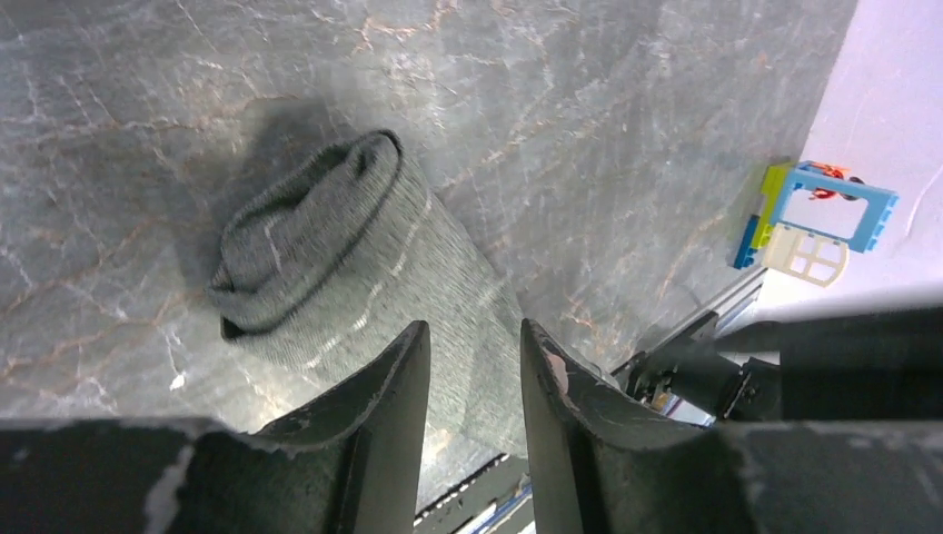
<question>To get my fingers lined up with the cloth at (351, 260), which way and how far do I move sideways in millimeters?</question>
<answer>39mm left</answer>
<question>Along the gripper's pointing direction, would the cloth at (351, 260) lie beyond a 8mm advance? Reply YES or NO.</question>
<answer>YES</answer>
